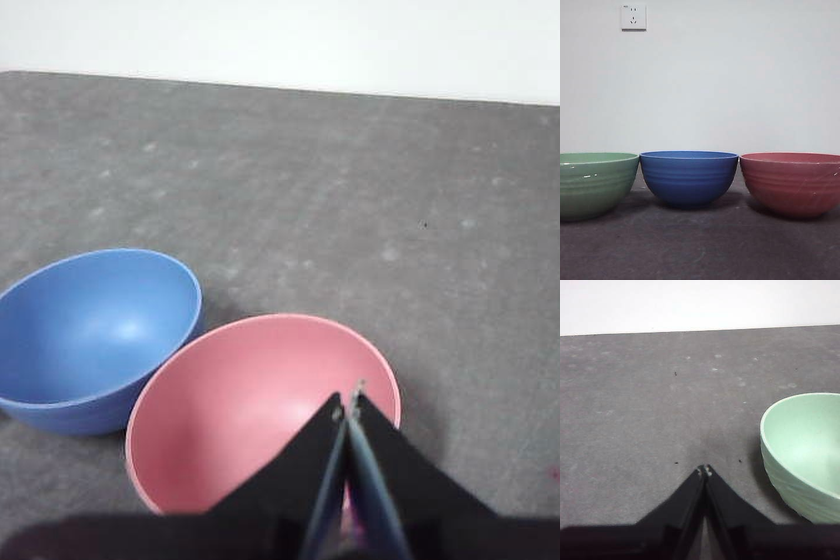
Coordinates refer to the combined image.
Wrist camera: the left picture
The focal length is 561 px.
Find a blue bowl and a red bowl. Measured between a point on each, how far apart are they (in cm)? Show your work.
Blue bowl: at (82, 329), depth ~ 43.4 cm
Red bowl: at (245, 418), depth ~ 37.3 cm
Difference in the image plane ~ 14.6 cm
Depth difference = 43.4 - 37.3 = 6.1 cm
Total distance = sqrt(difference in the image plane**2 + depth difference**2) = sqrt(14.6**2 + 6.1**2) = 15.8 cm
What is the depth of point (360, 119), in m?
0.72
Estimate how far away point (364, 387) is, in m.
0.35
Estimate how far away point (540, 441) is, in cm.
36.6
